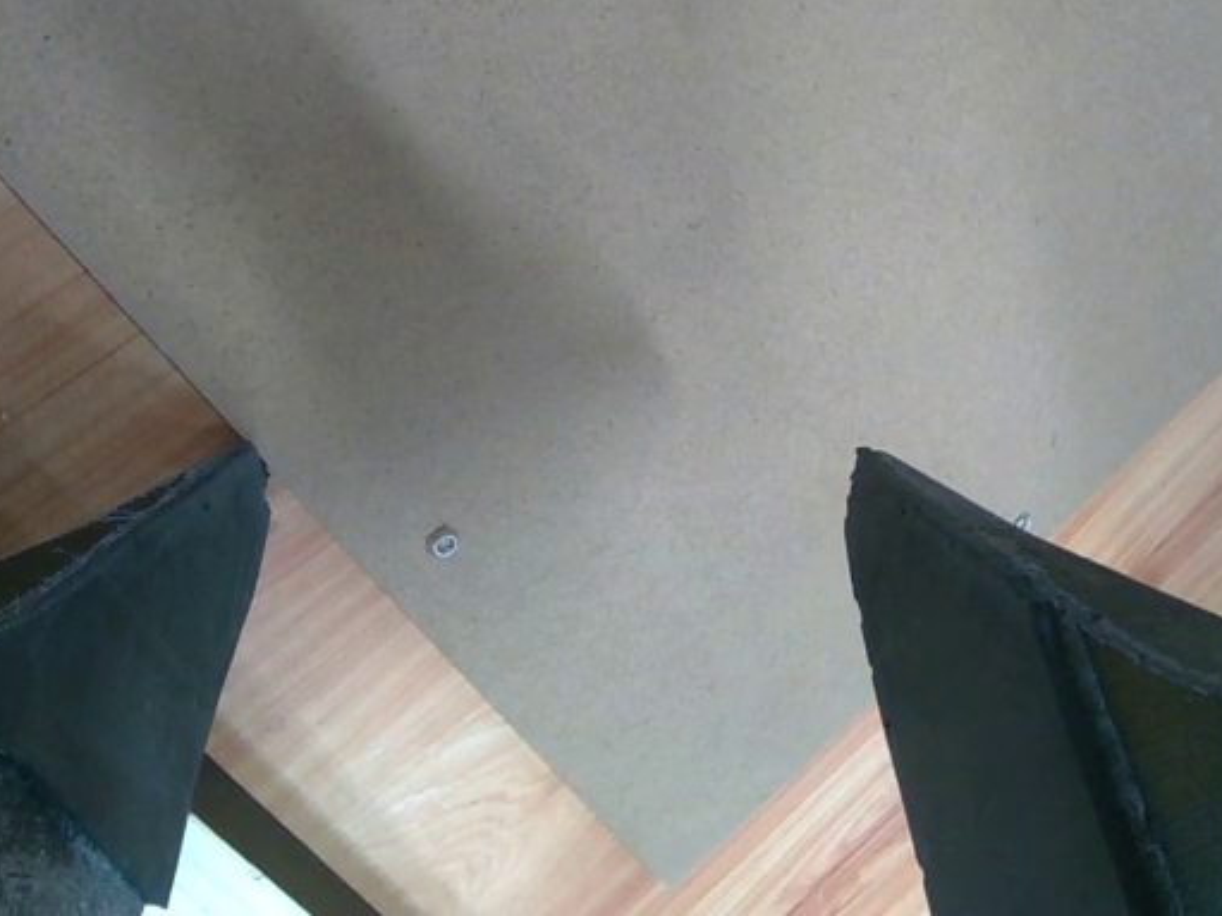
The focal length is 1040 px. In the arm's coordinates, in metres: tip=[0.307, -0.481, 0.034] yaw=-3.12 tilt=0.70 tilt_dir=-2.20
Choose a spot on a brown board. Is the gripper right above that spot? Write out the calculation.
Brown board: pixel (654, 137)
Spot straight below the gripper: (489, 420)
Offset right in the image ≈ 0.028 m
Offset up in the image ≈ 0.043 m
Image right, in the arm's axes = (cos(yaw), sin(yaw)) = (cos(-3.12), sin(-3.12)) = (-1.000, -0.022)
Image up, in the arm's axes = (-sin(yaw), cos(yaw)) = (0.022, -1.000)
Move = offset right × image right + offset up × image up = 0.028 × (-1.000, -0.022) + 0.043 × (0.022, -1.000) = (-0.027, -0.044) m
New position = tip + move = (0.307, -0.481) + (-0.027, -0.044) = (0.280, -0.525) m
Distance to move = √((-0.027)² + (-0.044)²) = 0.052 m
Lined up (within 0.02 m)? 0.052 ≥ 0.02, so no
